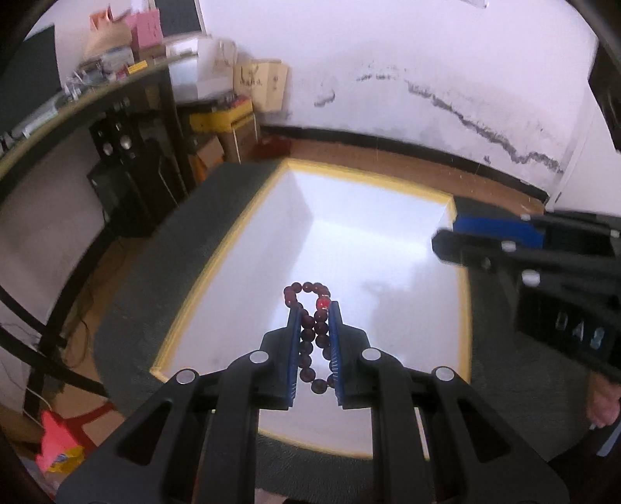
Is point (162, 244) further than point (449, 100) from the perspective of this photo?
No

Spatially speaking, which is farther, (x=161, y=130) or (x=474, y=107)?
(x=474, y=107)

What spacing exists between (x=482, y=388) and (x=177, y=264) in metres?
0.484

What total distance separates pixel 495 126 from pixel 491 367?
5.551 feet

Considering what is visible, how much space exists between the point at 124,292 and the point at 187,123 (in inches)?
45.50

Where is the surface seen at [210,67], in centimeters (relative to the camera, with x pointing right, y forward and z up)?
(-51.2, 85.1, 93.3)

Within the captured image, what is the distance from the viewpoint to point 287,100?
1.378 meters

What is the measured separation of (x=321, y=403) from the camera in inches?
8.67

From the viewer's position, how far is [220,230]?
38.4 centimetres

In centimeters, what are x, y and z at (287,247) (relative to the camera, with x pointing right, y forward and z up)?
(-3.6, 35.8, 0.6)

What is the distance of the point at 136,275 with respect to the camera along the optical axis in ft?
1.042

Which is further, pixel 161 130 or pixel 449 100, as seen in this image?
pixel 449 100

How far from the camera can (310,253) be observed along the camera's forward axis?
1.160 feet

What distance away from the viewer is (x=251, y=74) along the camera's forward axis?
1126 mm

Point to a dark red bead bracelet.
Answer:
(311,333)

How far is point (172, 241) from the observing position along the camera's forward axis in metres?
0.367

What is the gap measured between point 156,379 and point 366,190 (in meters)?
0.380

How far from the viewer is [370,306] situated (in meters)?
0.298
